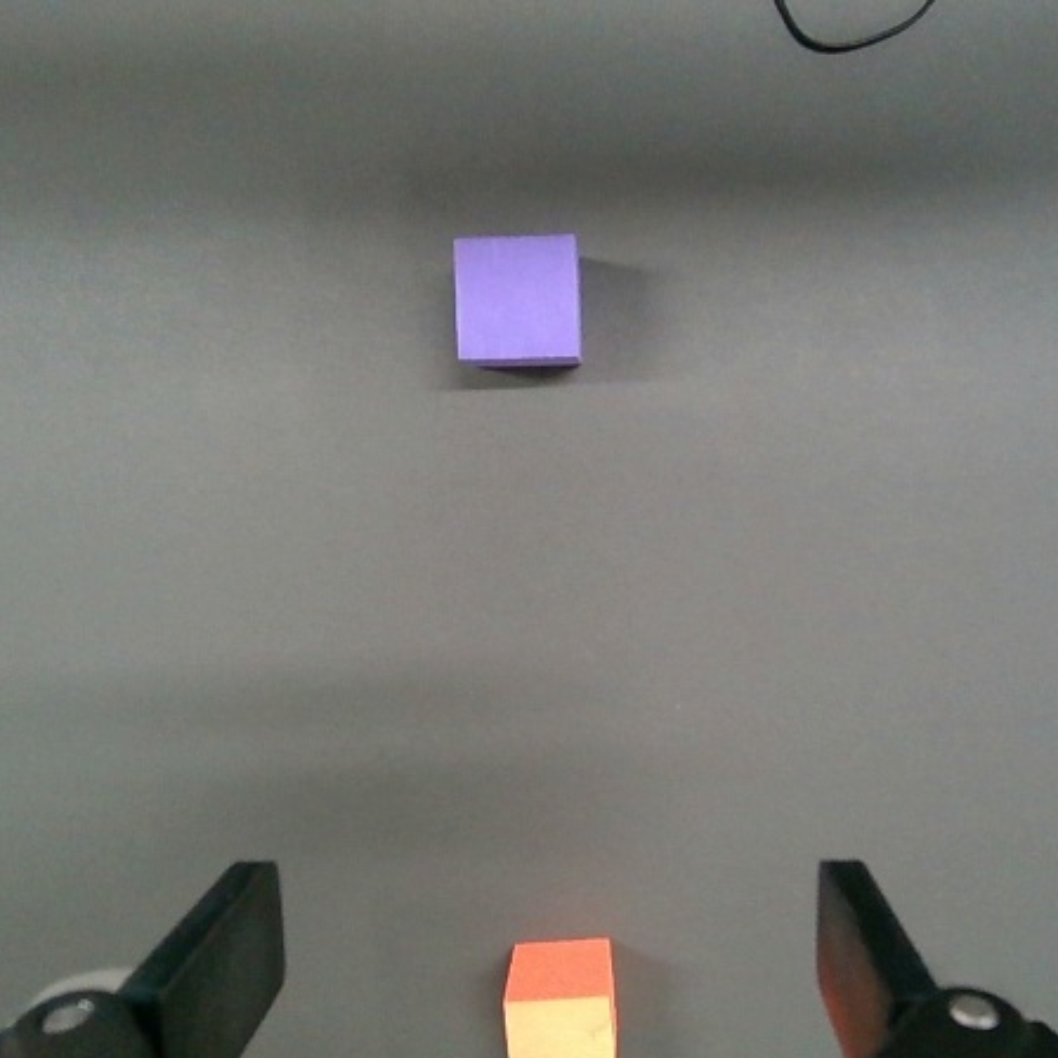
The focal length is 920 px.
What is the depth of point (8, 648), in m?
0.553
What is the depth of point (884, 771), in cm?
55.3
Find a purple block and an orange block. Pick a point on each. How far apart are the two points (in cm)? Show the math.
Purple block: at (518, 301), depth ≈ 45.5 cm
Orange block: at (560, 1021), depth ≈ 51.3 cm
Offset in the image plane ≈ 38.9 cm
Depth offset = 51.3 - 45.5 = 5.8 cm
Distance = √(offset in the image plane² + depth offset²) = √(38.9² + 5.8²) = 39.3 cm
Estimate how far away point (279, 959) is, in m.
0.158
